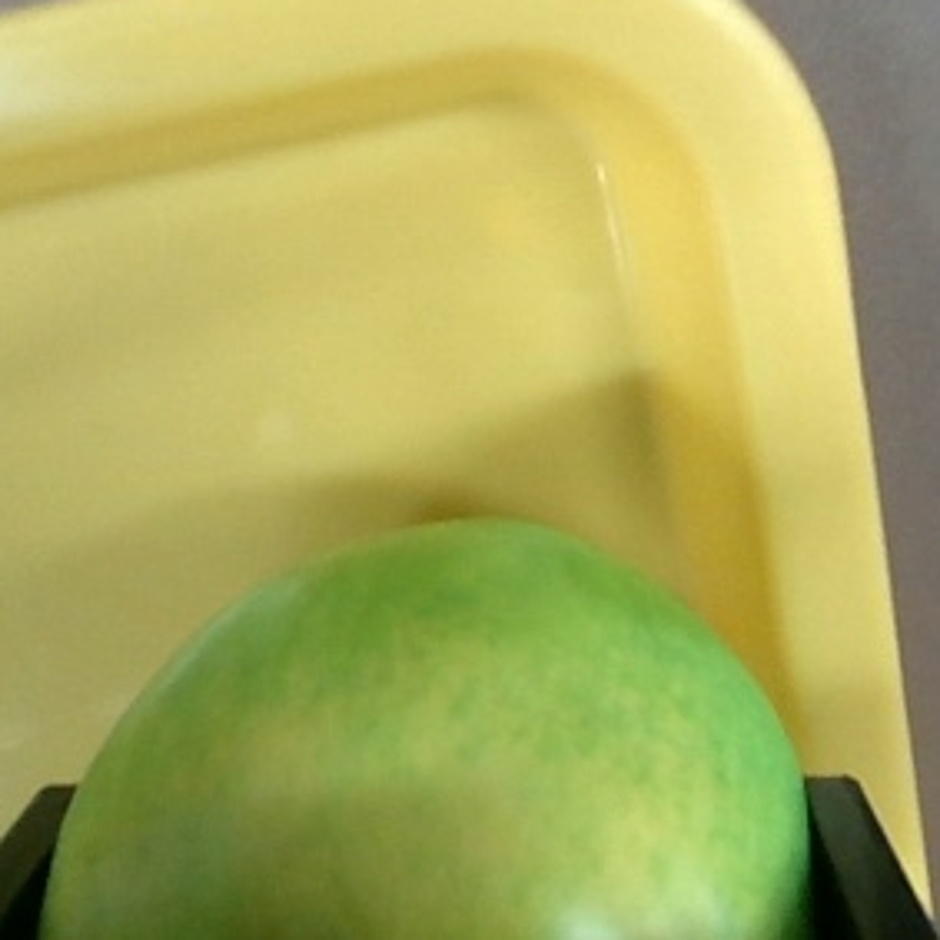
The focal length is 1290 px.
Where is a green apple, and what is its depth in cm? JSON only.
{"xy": [443, 838], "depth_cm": 11.0}
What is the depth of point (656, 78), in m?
0.13
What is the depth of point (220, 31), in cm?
13.5
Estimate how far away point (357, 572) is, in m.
0.13
